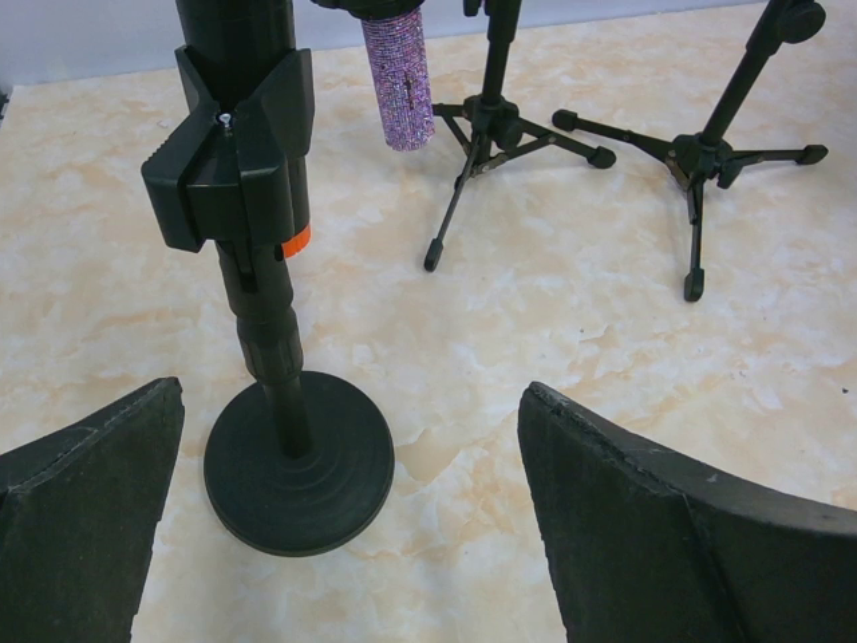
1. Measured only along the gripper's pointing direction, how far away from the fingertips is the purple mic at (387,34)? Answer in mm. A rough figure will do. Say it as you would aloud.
Two hundred ninety-two millimetres.
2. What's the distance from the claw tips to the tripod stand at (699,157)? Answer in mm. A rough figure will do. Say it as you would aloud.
Four hundred ten millimetres.
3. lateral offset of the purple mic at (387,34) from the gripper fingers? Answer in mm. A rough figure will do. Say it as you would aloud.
Twenty-seven millimetres right.
